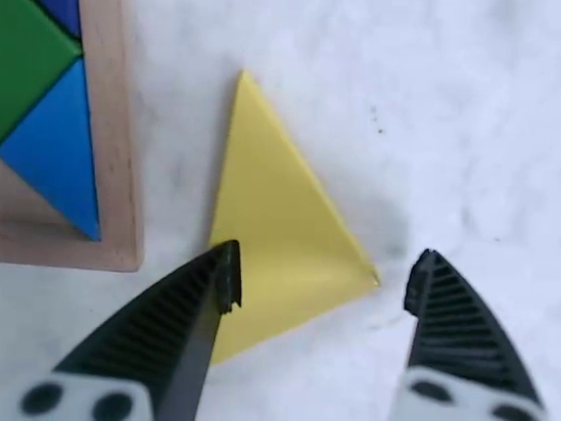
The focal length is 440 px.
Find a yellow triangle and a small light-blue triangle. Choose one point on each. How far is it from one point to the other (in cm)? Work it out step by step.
Yellow triangle: at (304, 264), depth ≈ 12.3 cm
Small light-blue triangle: at (46, 149), depth ≈ 10.9 cm
Gap across the image ≈ 7.2 cm
Depth gap = 12.3 − 10.9 = 1.4 cm
Distance = √(gap across the image² + depth gap²) = √(7.2² + 1.4²) = 7.3 cm
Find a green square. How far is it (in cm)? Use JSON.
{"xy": [4, 53], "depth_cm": 10.1}
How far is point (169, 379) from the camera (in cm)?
7.9
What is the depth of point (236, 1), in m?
0.102
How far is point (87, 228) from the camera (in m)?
0.117
